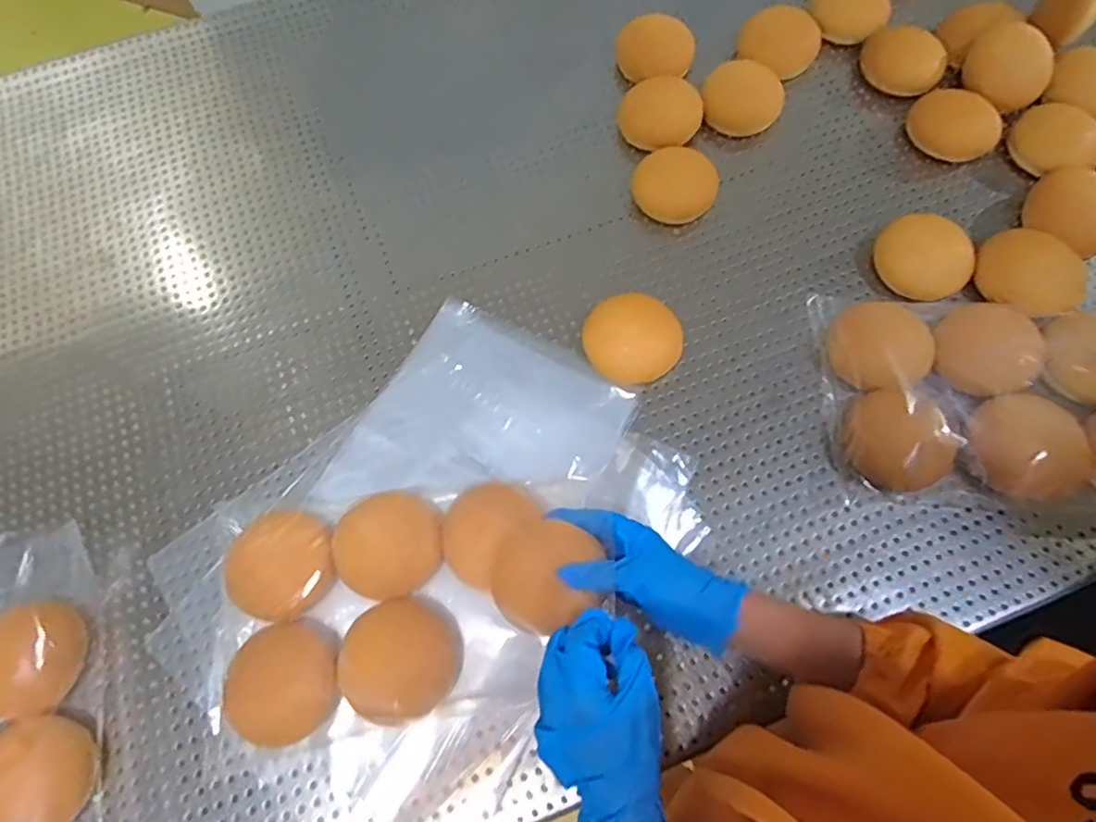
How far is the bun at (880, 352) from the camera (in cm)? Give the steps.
Edges: (826, 346), (935, 346)
Actual size ~ 11.0 cm
Apparent size = 935 - 826 = 109 px
Focal length ~ 610 px
Distance from the camera = focal length * actual size / apparent size = 610 * 11.0 / 109 = 61.6 cm
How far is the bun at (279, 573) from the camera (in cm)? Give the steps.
Edges: (222, 569), (334, 569)
Actual size ~ 10.3 cm
Apparent size = 334 - 222 = 112 px
Distance from the camera = focal length * actual size / apparent size = 610 * 10.3 / 112 = 56.1 cm
